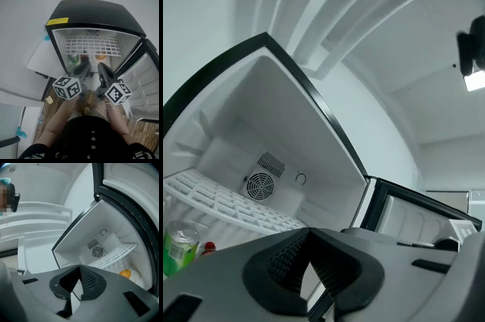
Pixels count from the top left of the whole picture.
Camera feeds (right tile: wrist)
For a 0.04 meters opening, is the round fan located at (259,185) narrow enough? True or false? false
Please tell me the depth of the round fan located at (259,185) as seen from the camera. about 326 millimeters
